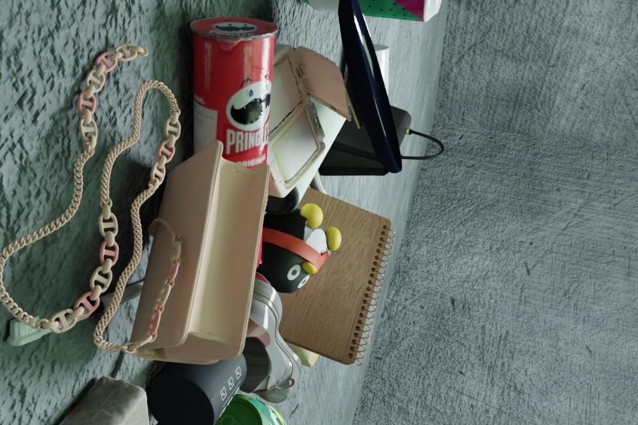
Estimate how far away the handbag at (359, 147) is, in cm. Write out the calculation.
Opposite edges: (320, 174), (434, 137)
Actual size parallel to the image plane ≈ 18.5 cm
Apparent size = √((434 - 320)² + (174 - 137)²) = 120 px
Focal length ≈ 610 px
Distance = focal length × actual size / apparent size = 610 × 18.5 / 120 = 94.0 cm
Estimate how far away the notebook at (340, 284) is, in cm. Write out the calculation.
Opposite edges: (351, 204), (313, 351)
Actual size parallel to the image plane ≈ 20.6 cm
Apparent size = √((351 - 313)² + (351 - 204)²) = 152 px
Distance = focal length × actual size / apparent size = 610 × 20.6 / 152 = 82.7 cm
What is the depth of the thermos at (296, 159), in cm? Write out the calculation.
Opposite edges: (325, 105), (266, 211)
Actual size parallel to the image plane ≈ 15.8 cm
Apparent size = √((325 - 266)² + (211 - 105)²) = 121 px
Distance = focal length × actual size / apparent size = 610 × 15.8 / 121 = 79.7 cm
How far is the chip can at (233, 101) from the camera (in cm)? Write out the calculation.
Opposite edges: (233, 16), (223, 157)
Actual size parallel to the image plane ≈ 12.9 cm
Apparent size = √((233 - 223)² + (157 - 16)²) = 141 px
Distance = focal length × actual size / apparent size = 610 × 12.9 / 141 = 55.8 cm
